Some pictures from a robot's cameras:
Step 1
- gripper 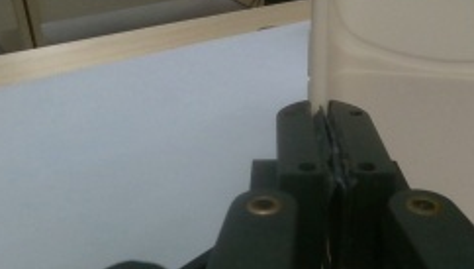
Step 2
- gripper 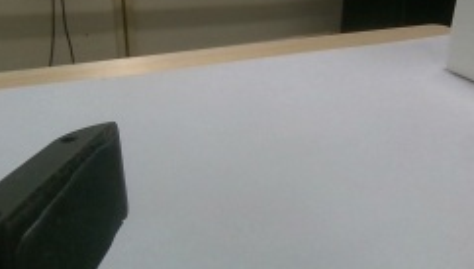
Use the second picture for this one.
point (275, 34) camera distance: 1.82 m
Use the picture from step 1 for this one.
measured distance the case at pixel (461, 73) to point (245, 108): 0.25 m
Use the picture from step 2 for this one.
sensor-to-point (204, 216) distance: 0.26 m
